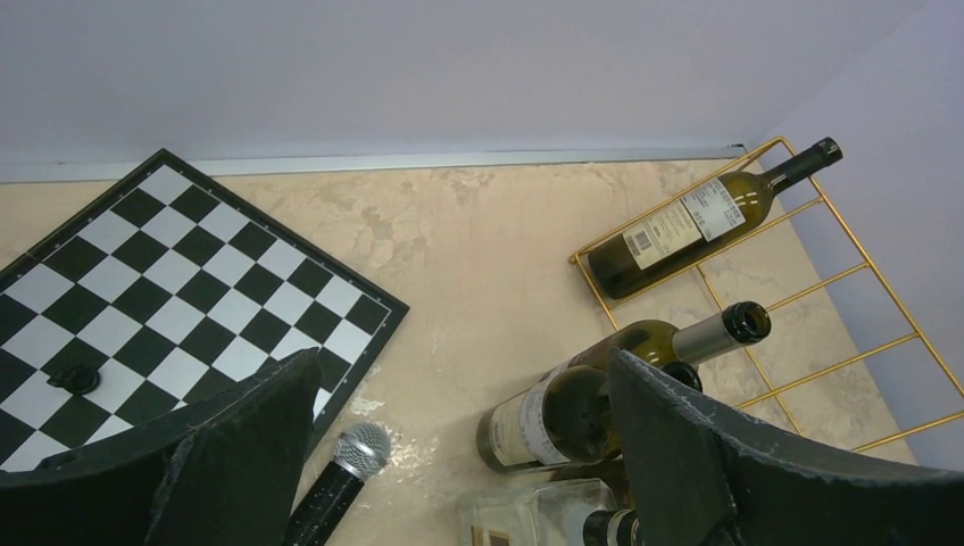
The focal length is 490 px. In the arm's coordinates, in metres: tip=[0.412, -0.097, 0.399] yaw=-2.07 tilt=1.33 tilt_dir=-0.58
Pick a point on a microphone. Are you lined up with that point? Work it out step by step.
Microphone: pixel (363, 446)
Where the gripper would land, going straight down: (364, 470)
Offset right in the image ≈ -0.004 m
Offset up in the image ≈ 0.020 m
Image right, in the arm's axes = (cos(yaw), sin(yaw)) = (cos(-2.07), sin(-2.07)) = (-0.479, -0.878)
Image up, in the arm's axes = (-sin(yaw), cos(yaw)) = (0.878, -0.479)
Move = offset right × image right + offset up × image up = -0.004 × (-0.479, -0.878) + 0.020 × (0.878, -0.479) = (0.019, -0.006) m
New position = tip + move = (0.412, -0.097) + (0.019, -0.006) = (0.431, -0.103) m
Length of the move = √(0.019² + (-0.006)²) = 0.01992 m
Lined up (within 0.02 m)? 0.01992 < 0.02, so yes
